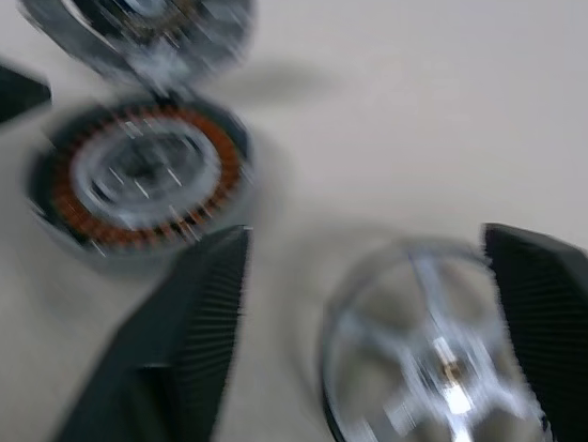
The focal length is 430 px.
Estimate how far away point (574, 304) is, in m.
0.069
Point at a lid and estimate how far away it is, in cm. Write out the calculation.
Position in the image: (153, 9)
Edge pixels: (26, 13), (252, 13)
Size in pixels = 252 - 26 = 226 px
Real size: about 8.9 cm
Depth = focal length * real size / size in pixels = 430 * 8.9 / 226 = 16.9 cm
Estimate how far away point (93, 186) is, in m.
0.170
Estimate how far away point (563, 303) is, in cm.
7.2
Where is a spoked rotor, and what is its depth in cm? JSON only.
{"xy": [441, 355], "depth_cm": 13.4}
